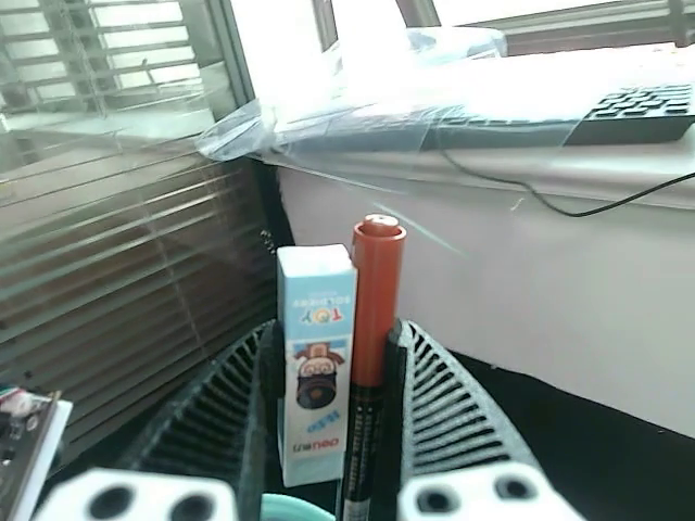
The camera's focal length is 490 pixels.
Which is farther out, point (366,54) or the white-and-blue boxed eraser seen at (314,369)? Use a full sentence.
Of point (366,54) and the white-and-blue boxed eraser seen at (314,369), the more distant from the viewpoint is point (366,54).
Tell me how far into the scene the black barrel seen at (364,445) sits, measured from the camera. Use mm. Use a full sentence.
Relative to the camera, the black barrel seen at (364,445) sits at a depth of 141 millimetres.
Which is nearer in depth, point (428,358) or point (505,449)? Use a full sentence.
Measured from the camera, the closer of point (428,358) and point (505,449) is point (505,449).
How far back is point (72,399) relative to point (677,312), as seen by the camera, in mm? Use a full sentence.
The difference in camera distance, point (72,399) minus point (677,312), is 187 millimetres.
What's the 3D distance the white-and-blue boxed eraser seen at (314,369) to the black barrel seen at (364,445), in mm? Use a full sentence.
Measured in 3D, the distance from the white-and-blue boxed eraser seen at (314,369) to the black barrel seen at (364,445) is 30 millimetres.
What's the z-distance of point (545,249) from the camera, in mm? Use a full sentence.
Point (545,249) has a depth from the camera of 469 millimetres.
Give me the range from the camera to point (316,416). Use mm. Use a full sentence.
In this image, the depth of point (316,416) is roughly 136 millimetres.
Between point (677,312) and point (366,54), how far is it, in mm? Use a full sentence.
The distance separating point (366,54) and point (677,312) is roughly 509 millimetres.
